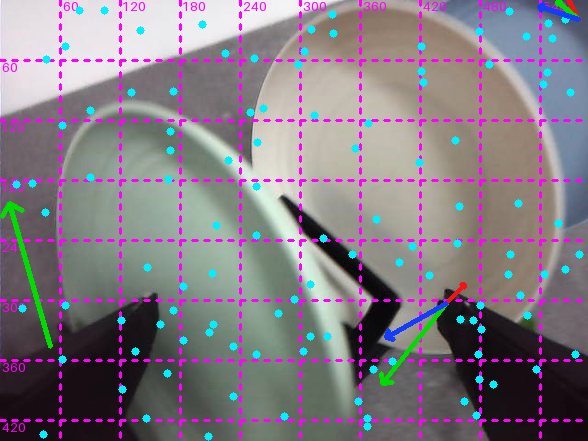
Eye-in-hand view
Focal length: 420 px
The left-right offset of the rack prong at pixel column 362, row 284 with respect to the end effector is four centimetres right.
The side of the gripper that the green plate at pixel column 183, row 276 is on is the left.
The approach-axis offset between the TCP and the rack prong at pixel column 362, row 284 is twelve centimetres.
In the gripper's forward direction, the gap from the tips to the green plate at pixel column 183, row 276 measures seven centimetres.
